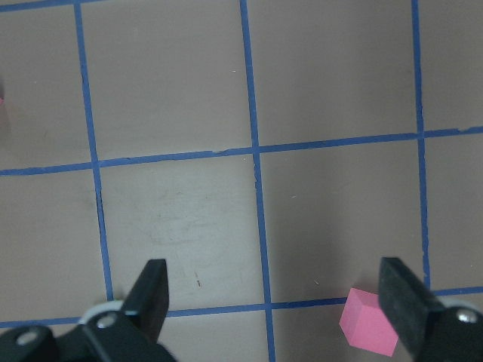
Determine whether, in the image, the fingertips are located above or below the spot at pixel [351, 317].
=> above
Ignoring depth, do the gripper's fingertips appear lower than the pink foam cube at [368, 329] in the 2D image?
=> no
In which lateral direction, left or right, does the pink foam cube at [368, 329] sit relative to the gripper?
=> right
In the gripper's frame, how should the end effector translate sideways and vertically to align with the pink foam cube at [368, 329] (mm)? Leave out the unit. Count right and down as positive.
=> (145, 224)
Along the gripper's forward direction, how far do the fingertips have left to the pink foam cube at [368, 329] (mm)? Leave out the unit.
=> 277
